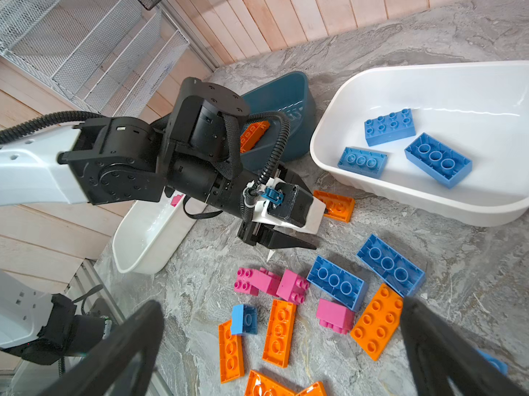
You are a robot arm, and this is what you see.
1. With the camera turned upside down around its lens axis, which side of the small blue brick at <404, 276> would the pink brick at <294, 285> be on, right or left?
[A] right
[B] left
[A]
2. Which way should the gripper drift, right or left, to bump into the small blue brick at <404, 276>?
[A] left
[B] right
[B]
